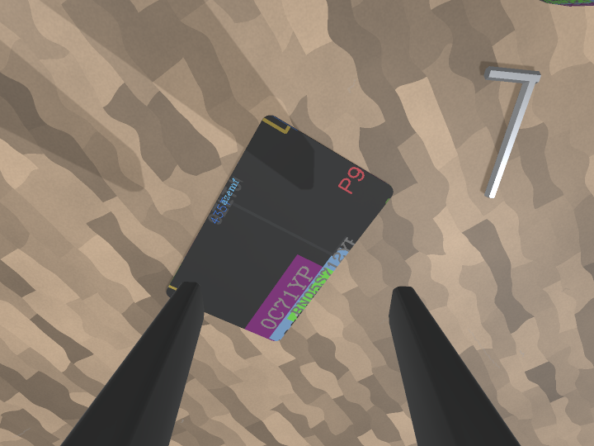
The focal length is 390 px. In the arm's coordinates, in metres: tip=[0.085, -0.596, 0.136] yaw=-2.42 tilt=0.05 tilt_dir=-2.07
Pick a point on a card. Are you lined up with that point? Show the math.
Card: at (279, 230)
Going straight down, the gripper lands at: (293, 235)
Error right in the image ≈ -0.006 m
Error up in the image ≈ 0.002 m
Image right, in the arm's axes = (cos(yaw), sin(yaw)) = (cos(-2.42), sin(-2.42)) = (-0.751, -0.661)
Image up, in the arm's axes = (-sin(yaw), cos(yaw)) = (0.661, -0.751)
Move = error right * image right + error up * image up = -0.006 * (-0.751, -0.661) + 0.002 * (0.661, -0.751) = (0.006, 0.002) m
Goal = tip + move = (0.085, -0.596) + (0.006, 0.002) = (0.091, -0.594) m
Distance to move = sqrt(0.006^2 + 0.002^2) = 0.006 m
Lined up (within 0.02 m)? 0.006 < 0.02, so yes
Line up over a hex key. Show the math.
Hex key: at (515, 119)
Going straight down, the gripper lands at: (293, 235)
Error right in the image ≈ 0.072 m
Error up in the image ≈ 0.044 m
Image right, in the arm's axes = (cos(yaw), sin(yaw)) = (cos(-2.42), sin(-2.42)) = (-0.751, -0.661)
Image up, in the arm's axes = (-sin(yaw), cos(yaw)) = (0.661, -0.751)
Move = error right * image right + error up * image up = 0.072 * (-0.751, -0.661) + 0.044 * (0.661, -0.751) = (-0.025, -0.081) m
Goal = tip + move = (0.085, -0.596) + (-0.025, -0.081) = (0.060, -0.677) m
Distance to move = sqrt((-0.025)^2 + (-0.081)^2) = 0.085 m
Lined up to begin with (within 0.02 m)? 0.085 >= 0.02, so no
